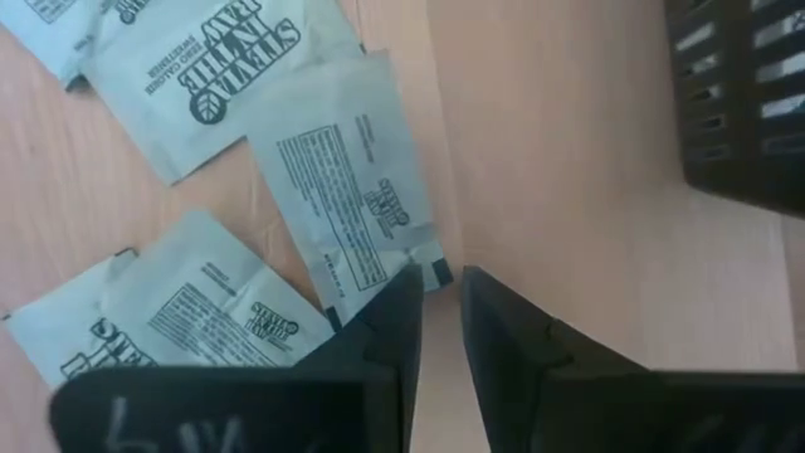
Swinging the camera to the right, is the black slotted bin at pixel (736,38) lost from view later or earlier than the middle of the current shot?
Later.
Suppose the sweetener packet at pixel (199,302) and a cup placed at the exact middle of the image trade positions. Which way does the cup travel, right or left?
Left.
